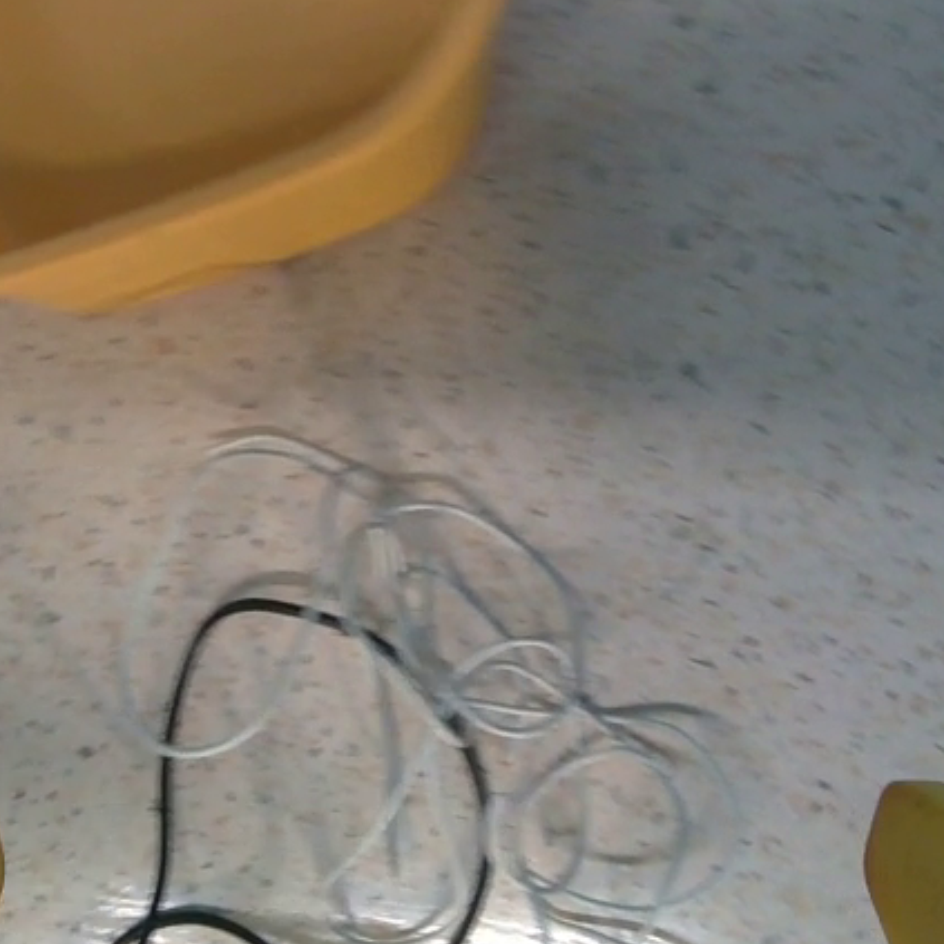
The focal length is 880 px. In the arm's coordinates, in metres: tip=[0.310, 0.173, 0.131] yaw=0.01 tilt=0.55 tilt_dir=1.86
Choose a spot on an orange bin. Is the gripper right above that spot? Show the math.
Orange bin: at (81, 137)
Where the gripper would land: (512, 686)
Error right in the picture ≈ -0.111 m
Error up in the picture ≈ 0.143 m
Picture right, in the arm's axes = (cos(yaw), sin(yaw)) = (cos(0.01), sin(0.01)) = (1.000, 0.010)
Picture up, in the arm's axes = (-sin(yaw), cos(yaw)) = (-0.010, 1.000)
Move = error right × picture right + error up × picture up = -0.111 × (1.000, 0.010) + 0.143 × (-0.010, 1.000) = (-0.112, 0.142) m
Goal = tip + move = (0.310, 0.173) + (-0.112, 0.142) = (0.198, 0.315) m
Length of the move = √((-0.112)² + 0.142²) = 0.181 m
Lined up (within 0.02 m)? 0.181 ≥ 0.02, so no
